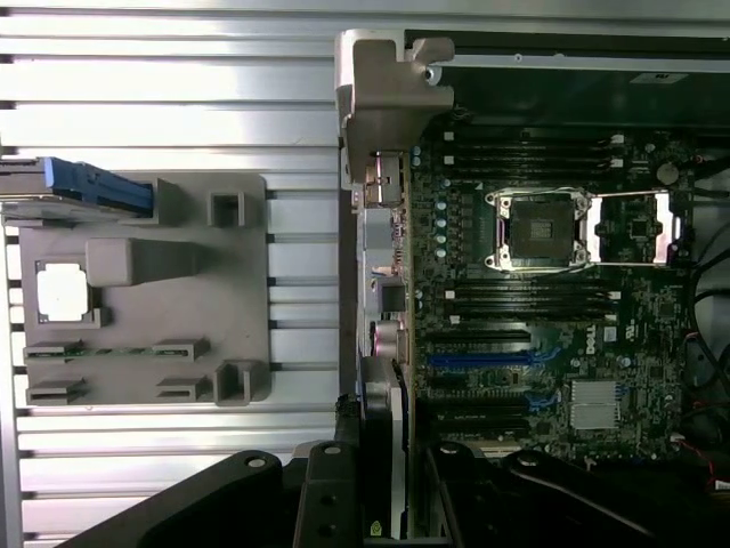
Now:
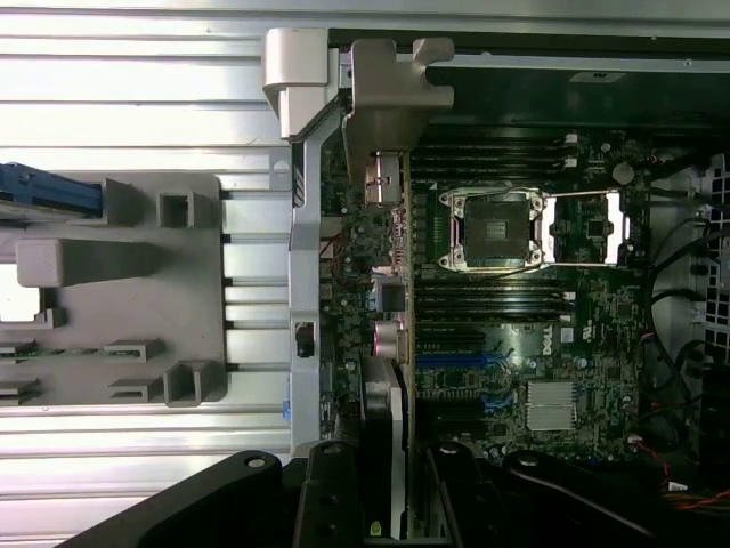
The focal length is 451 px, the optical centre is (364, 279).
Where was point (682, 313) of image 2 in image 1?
[725, 312]
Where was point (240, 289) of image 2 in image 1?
[286, 288]
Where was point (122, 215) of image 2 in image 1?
[170, 215]
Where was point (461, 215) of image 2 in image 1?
[507, 215]
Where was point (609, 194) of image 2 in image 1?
[658, 194]
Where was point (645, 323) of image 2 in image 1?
[687, 323]
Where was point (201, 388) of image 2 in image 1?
[250, 388]
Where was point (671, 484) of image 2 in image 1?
[717, 483]
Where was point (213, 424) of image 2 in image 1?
[259, 423]
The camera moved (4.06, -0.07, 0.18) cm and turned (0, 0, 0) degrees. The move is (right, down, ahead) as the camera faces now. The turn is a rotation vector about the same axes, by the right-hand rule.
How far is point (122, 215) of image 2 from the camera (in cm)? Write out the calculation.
In image 1: (170, 215)
Lens distortion: small
With the camera's turn undone = (170, 215) rotated by (0, 0, 0) degrees = (170, 215)
Disparity in x = 170 − 122 = 48 px
Pixels from centre = 170 − 364 = -194 px
Depth = (focal length × move right − pixels from centre × move ahead) ÷ disparity = (451 × 4.06 − (-194) × 0.18) ÷ 48 = (1831.06 − (-34.92)) ÷ 48 = 1865.98 ÷ 48 = 38.9 cm
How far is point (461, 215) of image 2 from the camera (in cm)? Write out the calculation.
In image 1: (507, 215)
Lens distortion: small
With the camera's turn undone = (507, 215) rotated by (0, 0, 0) degrees = (507, 215)
Disparity in x = 507 − 461 = 46 px
Pixels from centre = 507 − 364 = 143 px
Depth = (focal length × move right − pixels from centre × move ahead) ÷ disparity = (451 × 4.06 − 143 × 0.18) ÷ 46 = (1831.06 − 25.74) ÷ 46 = 1805.32 ÷ 46 = 39.2 cm
